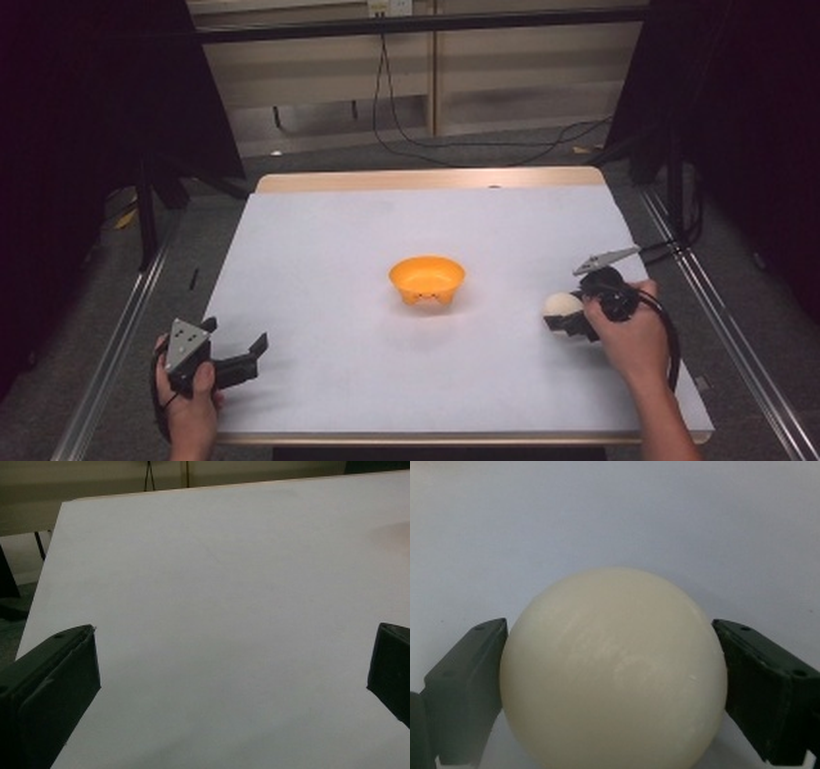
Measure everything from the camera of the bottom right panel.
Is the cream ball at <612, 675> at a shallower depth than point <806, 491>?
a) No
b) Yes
b
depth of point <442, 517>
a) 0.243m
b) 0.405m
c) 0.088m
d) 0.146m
d
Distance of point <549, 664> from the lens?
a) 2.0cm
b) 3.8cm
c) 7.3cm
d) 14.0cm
c
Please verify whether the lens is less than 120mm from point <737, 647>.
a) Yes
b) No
a
